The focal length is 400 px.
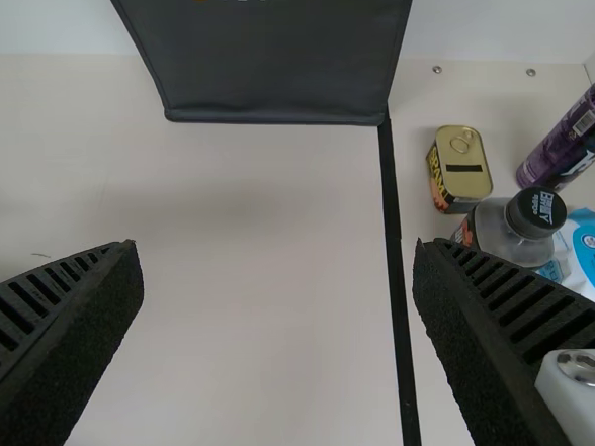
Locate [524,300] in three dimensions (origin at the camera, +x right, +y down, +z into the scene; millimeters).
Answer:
(47, 16, 80)

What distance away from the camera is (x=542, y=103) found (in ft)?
1.88

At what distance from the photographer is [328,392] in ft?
1.32

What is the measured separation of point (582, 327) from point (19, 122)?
666 millimetres

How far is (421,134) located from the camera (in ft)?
1.79

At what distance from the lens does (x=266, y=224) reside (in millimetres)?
484

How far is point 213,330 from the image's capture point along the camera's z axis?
1.410 feet

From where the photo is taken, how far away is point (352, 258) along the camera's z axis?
0.47 meters

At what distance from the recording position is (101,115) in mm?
557

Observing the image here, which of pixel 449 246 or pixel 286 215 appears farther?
pixel 286 215

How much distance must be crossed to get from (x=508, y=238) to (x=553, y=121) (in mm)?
342

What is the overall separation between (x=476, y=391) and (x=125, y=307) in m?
0.09

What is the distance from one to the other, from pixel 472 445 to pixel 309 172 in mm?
352

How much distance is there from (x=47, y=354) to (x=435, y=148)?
480 millimetres

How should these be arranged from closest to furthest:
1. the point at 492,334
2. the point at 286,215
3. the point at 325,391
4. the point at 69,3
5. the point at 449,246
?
the point at 492,334 → the point at 449,246 → the point at 325,391 → the point at 286,215 → the point at 69,3

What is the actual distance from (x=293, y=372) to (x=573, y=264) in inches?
12.38

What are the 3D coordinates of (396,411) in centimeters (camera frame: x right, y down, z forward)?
(10.0, 19.0, 39.5)

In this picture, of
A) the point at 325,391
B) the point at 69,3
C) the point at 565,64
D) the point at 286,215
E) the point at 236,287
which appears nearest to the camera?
the point at 325,391

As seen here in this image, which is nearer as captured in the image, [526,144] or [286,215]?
[286,215]

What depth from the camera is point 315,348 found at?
42.1cm

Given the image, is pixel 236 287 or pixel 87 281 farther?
pixel 236 287

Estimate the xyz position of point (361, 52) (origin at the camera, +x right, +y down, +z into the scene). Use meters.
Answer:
(0.073, -0.193, 0.447)

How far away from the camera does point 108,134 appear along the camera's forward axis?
543mm
